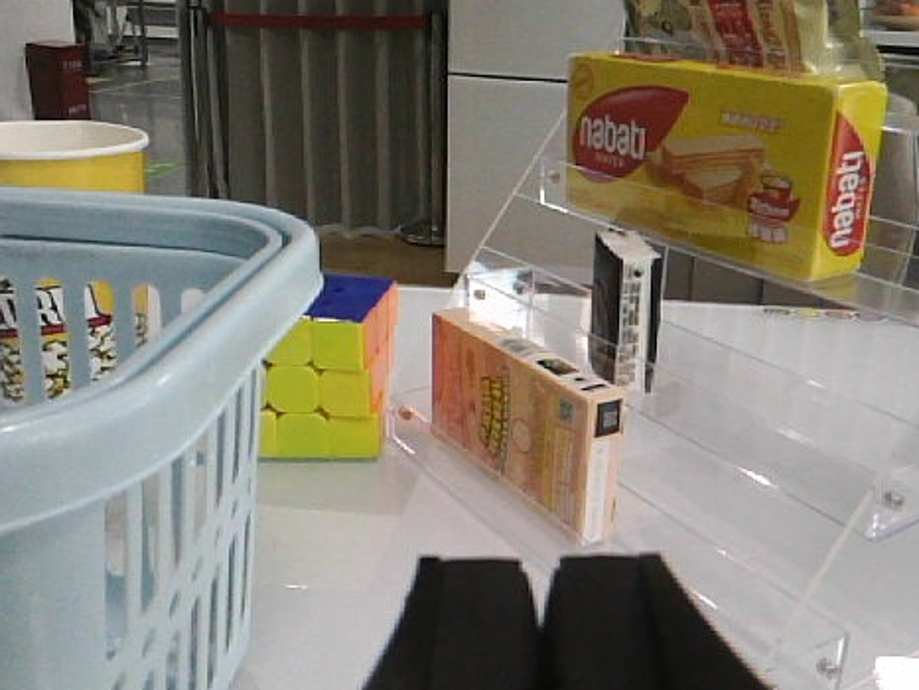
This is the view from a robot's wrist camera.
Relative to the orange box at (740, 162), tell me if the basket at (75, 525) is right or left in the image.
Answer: Left.
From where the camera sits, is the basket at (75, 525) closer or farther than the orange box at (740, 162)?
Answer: Closer.
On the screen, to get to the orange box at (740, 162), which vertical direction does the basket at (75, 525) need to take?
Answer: Up.
